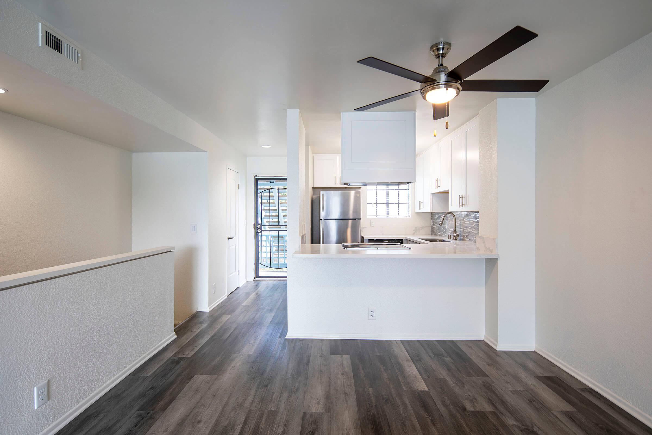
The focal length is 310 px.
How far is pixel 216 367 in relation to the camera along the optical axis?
97.7 inches

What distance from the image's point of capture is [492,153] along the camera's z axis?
2867 mm

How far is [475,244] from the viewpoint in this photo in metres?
3.40

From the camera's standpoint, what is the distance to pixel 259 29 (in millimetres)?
1754

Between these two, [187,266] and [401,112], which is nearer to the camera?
[401,112]

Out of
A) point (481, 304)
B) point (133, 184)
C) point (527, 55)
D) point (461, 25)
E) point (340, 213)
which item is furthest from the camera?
point (340, 213)

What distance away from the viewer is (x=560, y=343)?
2504mm

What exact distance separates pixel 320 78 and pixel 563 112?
1.93 meters

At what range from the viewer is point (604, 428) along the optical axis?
1774 millimetres

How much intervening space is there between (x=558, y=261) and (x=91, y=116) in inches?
152

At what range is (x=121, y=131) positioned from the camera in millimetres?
2830

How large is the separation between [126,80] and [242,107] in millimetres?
951

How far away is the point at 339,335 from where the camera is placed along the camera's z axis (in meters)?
3.08

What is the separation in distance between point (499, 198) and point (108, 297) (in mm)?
3215

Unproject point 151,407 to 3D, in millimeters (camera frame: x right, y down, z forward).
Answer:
(-1097, 1198, 1964)

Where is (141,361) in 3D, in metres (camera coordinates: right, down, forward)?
(-1.50, 1.17, 2.53)

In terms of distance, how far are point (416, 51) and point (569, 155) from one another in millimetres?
1492

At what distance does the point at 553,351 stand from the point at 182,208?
13.4 feet

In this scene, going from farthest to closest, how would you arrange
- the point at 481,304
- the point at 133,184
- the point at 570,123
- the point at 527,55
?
the point at 133,184
the point at 481,304
the point at 570,123
the point at 527,55

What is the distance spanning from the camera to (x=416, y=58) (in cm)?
206

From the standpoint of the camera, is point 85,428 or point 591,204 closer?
point 85,428

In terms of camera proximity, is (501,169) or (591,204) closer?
(591,204)

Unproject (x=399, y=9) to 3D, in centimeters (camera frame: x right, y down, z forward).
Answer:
(37, -105, 158)
